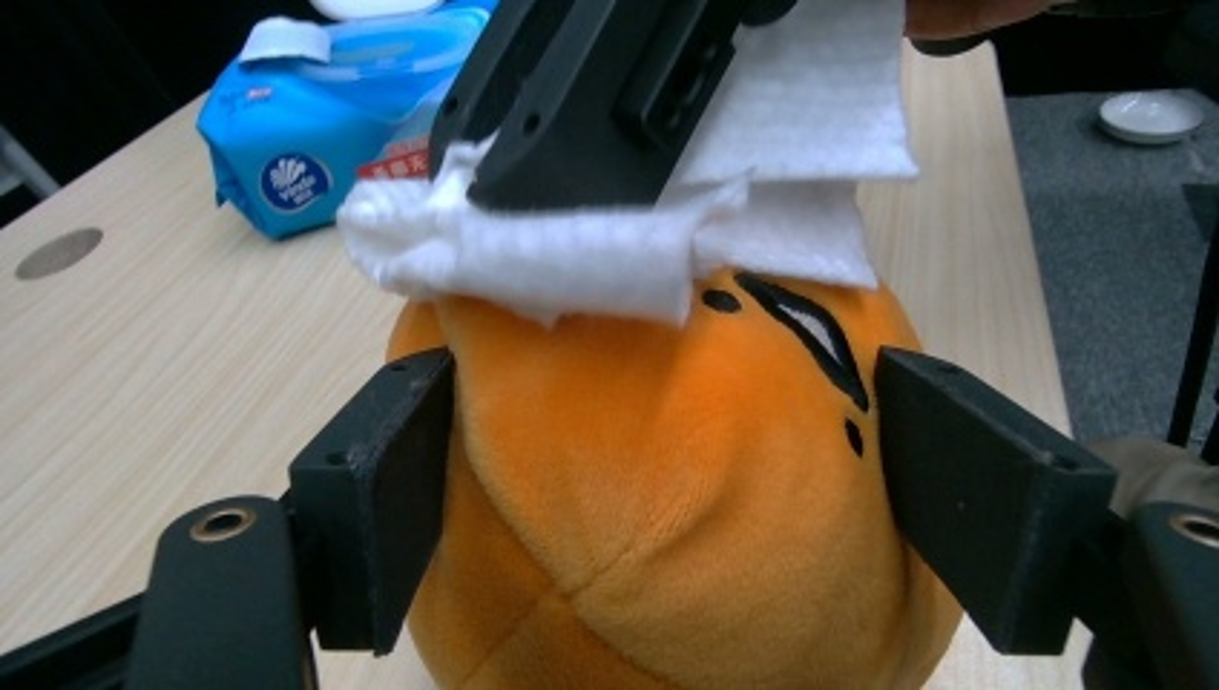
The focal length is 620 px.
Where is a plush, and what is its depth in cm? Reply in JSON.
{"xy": [674, 553], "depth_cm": 8.0}
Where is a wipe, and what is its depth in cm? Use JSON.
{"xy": [800, 127], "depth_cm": 9.5}
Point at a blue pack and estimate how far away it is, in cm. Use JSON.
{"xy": [314, 119], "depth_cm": 29.7}
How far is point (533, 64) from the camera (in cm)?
8.5
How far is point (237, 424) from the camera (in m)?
0.246
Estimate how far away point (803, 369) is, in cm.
8.4
